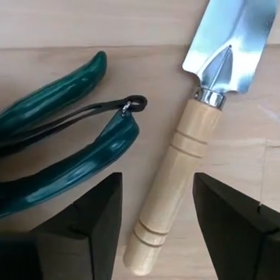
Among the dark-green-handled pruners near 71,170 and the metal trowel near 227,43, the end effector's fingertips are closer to the dark-green-handled pruners.
